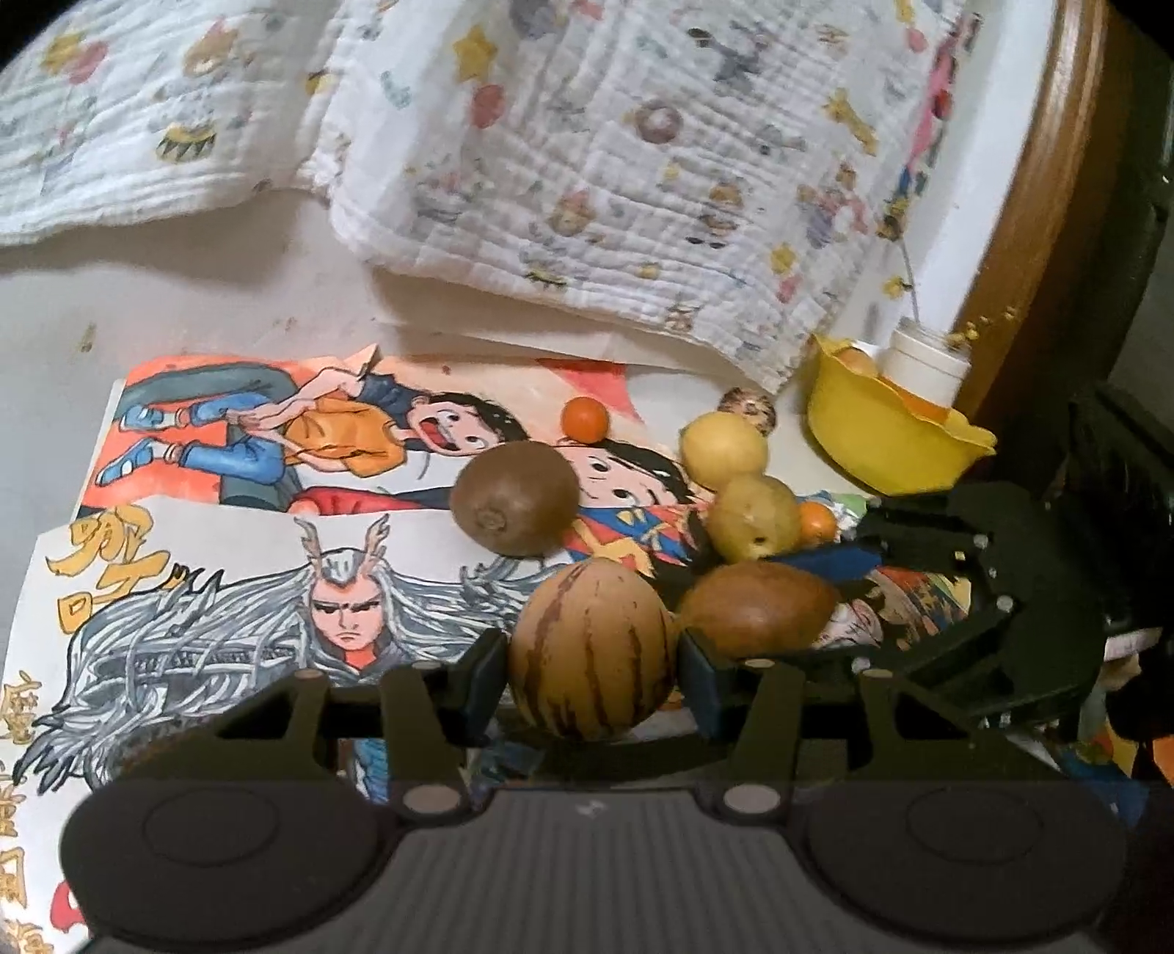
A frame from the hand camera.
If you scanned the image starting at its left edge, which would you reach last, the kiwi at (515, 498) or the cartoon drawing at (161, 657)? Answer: the kiwi
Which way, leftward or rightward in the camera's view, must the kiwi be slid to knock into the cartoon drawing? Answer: leftward
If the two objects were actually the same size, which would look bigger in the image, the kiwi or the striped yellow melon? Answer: the striped yellow melon
